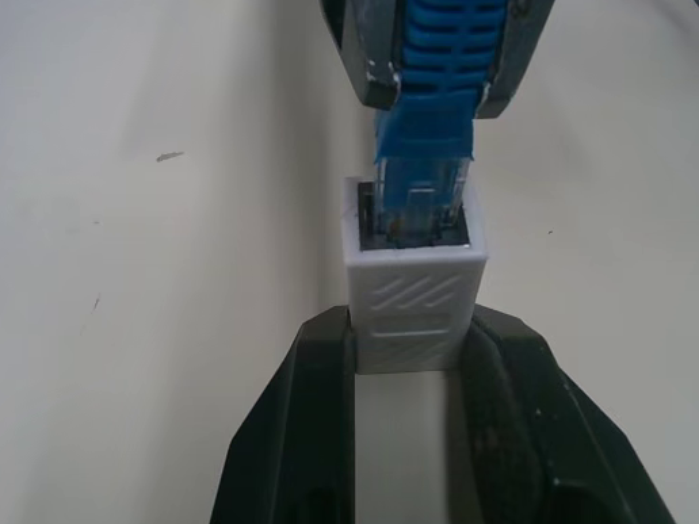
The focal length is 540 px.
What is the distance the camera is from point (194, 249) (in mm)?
118

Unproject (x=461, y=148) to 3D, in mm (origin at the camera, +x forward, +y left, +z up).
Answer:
(70, -15, 15)

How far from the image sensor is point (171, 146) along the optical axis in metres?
0.14

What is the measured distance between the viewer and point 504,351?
0.07 meters

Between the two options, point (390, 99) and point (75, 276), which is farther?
point (75, 276)

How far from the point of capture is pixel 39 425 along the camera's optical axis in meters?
0.10

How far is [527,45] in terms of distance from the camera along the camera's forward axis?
6.2cm

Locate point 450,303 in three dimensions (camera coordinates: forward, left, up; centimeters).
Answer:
(8.2, -1.5, -0.6)

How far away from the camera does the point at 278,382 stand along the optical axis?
72 millimetres

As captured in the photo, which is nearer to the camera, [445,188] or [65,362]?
[445,188]

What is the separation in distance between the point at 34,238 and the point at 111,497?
0.07 metres

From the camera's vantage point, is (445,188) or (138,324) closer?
(445,188)

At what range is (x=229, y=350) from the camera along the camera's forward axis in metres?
0.10

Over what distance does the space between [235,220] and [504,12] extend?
0.08 metres

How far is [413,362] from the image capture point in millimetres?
95

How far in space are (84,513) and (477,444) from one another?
0.212 feet

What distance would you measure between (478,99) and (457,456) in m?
0.06

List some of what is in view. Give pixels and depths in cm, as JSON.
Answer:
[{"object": "white coupler", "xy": [416, 287], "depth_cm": 7.9}, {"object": "plug", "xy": [424, 179], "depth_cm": 7.2}]
